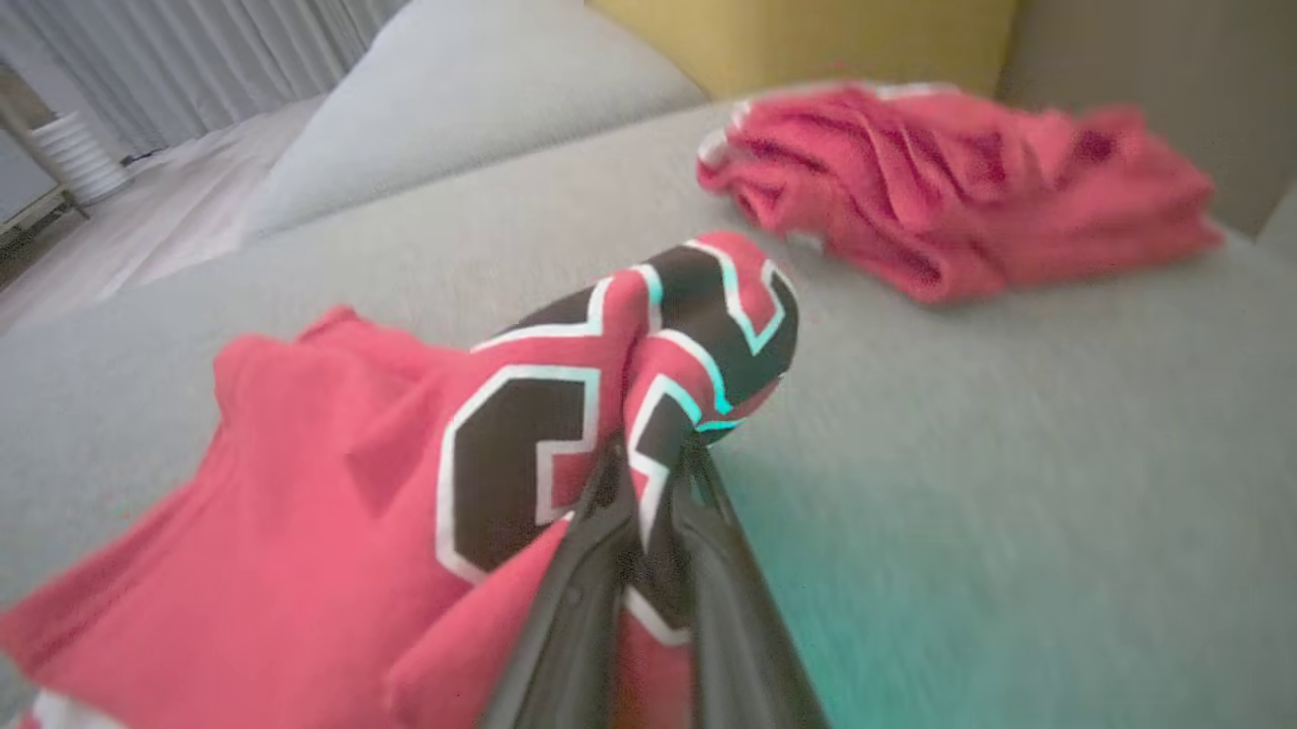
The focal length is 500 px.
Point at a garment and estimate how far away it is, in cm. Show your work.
Pixel: (970, 195)
Edges: (957, 299), (962, 93)
Apparent size = sqrt((962 - 957)^2 + (299 - 93)^2) = 206 px
Real size ≈ 7.1 cm
Depth = focal length * real size / apparent size = 500 * 7.1 / 206 = 17.2 cm
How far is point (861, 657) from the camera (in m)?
0.116
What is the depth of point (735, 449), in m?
0.158
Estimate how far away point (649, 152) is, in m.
0.313
